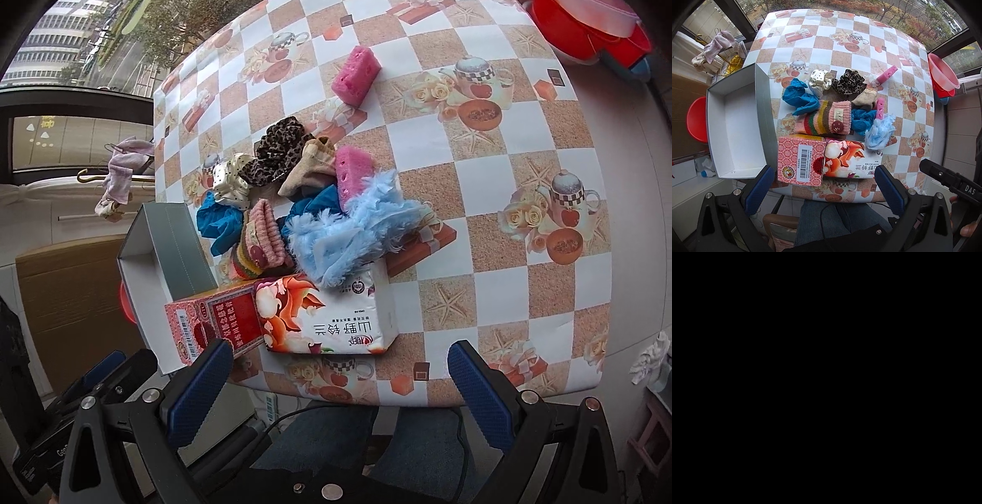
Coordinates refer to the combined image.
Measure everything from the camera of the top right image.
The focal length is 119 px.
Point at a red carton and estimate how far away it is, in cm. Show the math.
Location: (801, 160)
Edge pixels: (777, 156), (823, 162)
Size in pixels = sqrt((823 - 777)^2 + (162 - 156)^2) = 46 px
Physical size ≈ 7.6 cm
Distance from the camera = focal length * physical size / size in pixels = 119 * 7.6 / 46 = 19.7 cm
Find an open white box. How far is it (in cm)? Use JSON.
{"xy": [736, 128], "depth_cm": 32.2}
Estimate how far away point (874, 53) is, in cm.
32.7
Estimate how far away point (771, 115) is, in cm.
32.3
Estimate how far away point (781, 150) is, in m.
0.184
